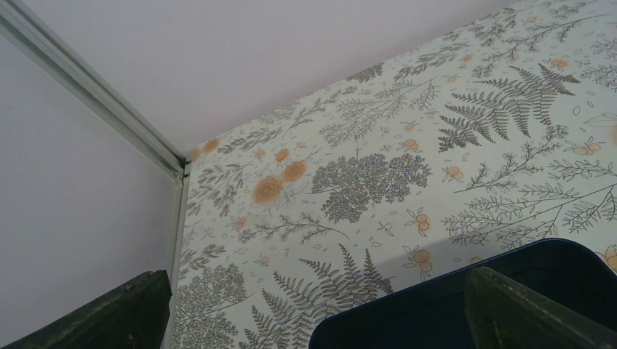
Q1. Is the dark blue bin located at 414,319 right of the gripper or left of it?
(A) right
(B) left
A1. A

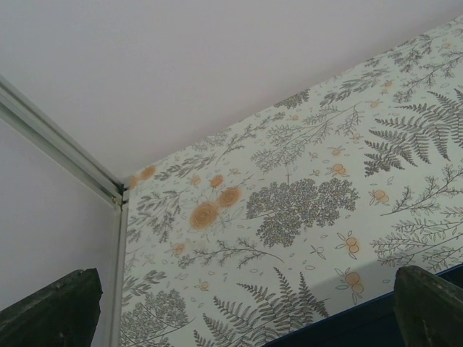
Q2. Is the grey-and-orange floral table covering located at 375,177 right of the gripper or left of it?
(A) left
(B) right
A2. B

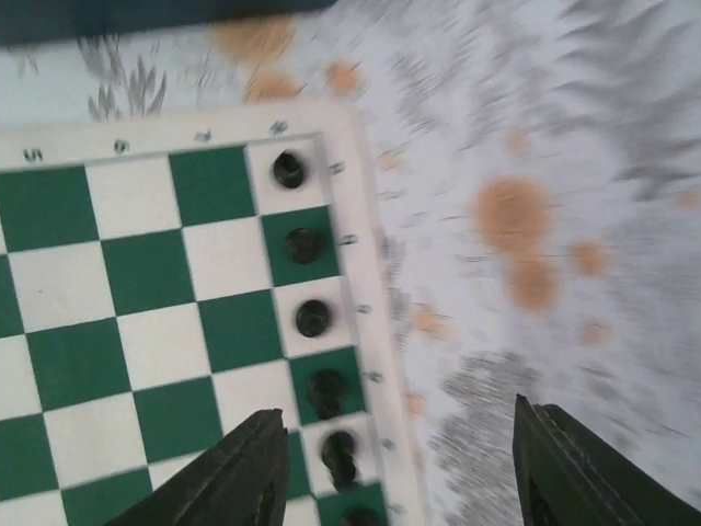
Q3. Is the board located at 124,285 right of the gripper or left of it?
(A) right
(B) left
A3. B

